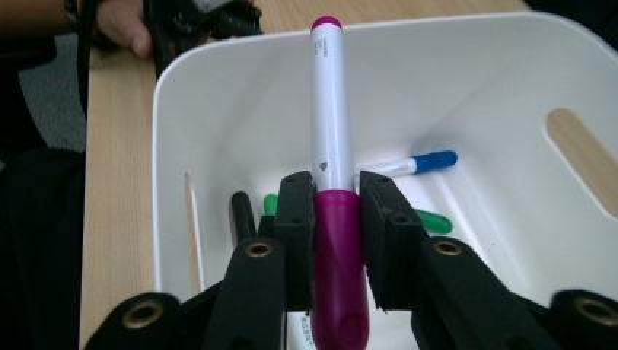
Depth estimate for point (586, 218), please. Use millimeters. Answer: 212 millimeters, roughly.
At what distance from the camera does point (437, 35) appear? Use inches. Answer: Around 7.8 inches.
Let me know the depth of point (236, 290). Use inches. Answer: 2.2 inches from the camera.
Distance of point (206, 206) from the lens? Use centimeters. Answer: Its depth is about 21.2 centimeters.
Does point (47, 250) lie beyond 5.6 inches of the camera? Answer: Yes
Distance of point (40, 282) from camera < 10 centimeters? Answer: No
